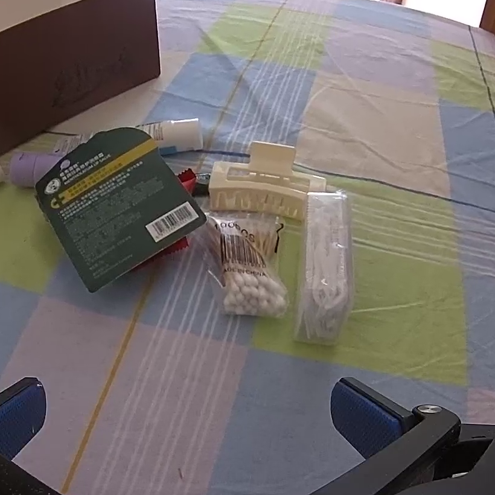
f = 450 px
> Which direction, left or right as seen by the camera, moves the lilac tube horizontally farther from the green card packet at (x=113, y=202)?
left
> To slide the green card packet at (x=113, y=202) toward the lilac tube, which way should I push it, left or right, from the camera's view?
left
